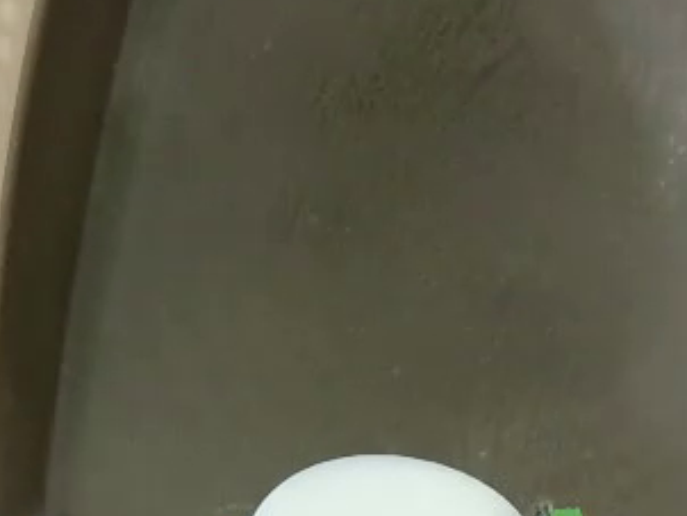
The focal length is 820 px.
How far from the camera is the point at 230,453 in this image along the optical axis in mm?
288

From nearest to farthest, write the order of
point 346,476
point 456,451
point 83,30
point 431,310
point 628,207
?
1. point 346,476
2. point 83,30
3. point 628,207
4. point 431,310
5. point 456,451

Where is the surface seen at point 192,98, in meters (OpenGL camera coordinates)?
(-0.043, 0.046, -0.232)

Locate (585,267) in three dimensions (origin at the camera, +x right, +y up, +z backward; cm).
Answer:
(7.4, -0.2, -24.5)

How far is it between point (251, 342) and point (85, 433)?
7.8 cm

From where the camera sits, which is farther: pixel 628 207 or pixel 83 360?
pixel 83 360

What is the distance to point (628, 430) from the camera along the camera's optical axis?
270 mm

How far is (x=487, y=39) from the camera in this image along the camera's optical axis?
0.715 ft

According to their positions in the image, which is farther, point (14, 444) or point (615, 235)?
point (14, 444)

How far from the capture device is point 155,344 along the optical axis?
270 millimetres

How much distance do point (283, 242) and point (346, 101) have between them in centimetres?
4.8

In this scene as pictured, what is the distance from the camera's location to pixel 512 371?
0.864 ft

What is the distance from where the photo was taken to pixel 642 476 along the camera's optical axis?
278mm

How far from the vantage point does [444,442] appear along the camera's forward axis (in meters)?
0.278

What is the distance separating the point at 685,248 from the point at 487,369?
7.5 cm

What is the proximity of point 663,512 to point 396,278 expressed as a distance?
141mm

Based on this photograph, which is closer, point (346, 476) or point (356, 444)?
point (346, 476)

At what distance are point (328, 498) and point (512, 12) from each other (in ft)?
0.462

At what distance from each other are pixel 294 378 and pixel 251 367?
0.59 inches

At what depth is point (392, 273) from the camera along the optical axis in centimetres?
25.2

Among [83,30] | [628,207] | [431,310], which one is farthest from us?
[431,310]

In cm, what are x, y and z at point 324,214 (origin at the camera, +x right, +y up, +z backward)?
(-0.6, 1.3, -24.5)

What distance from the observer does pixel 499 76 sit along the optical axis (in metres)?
0.222
